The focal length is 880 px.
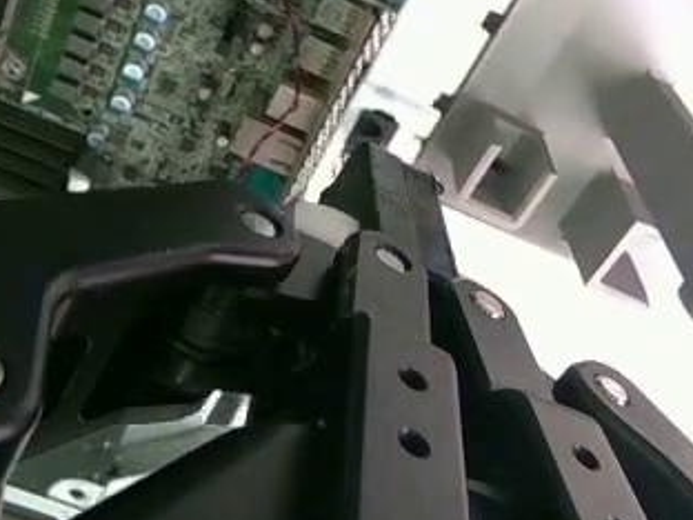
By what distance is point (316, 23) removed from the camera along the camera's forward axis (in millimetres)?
324

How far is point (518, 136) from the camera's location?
0.369 metres

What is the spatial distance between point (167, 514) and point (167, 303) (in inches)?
1.33

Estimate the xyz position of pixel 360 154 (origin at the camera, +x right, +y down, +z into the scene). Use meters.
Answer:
(0.003, -0.019, 0.161)

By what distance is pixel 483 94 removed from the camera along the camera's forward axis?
0.368m

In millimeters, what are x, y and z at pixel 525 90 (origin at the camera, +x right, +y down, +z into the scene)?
(74, -71, 366)

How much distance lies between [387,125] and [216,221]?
97 mm

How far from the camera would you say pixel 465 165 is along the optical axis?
35.8cm

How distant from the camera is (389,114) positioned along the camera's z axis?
0.197 m

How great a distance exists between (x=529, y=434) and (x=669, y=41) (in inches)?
11.80

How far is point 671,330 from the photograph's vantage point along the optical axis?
0.438 m

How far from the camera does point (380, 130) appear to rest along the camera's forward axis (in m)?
0.199

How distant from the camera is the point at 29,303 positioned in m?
0.080

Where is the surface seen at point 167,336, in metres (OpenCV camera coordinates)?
(-0.021, 0.009, 0.105)

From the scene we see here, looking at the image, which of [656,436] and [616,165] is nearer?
[656,436]

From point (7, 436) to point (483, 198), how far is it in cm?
30.1

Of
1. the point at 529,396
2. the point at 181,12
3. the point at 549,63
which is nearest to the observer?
the point at 529,396

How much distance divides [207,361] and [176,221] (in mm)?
18

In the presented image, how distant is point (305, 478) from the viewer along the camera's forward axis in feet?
0.276

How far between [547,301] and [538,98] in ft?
0.355

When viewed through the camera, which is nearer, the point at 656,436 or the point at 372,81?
the point at 656,436

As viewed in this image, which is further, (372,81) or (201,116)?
(201,116)

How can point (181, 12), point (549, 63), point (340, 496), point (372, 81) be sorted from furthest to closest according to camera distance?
point (549, 63) → point (181, 12) → point (372, 81) → point (340, 496)
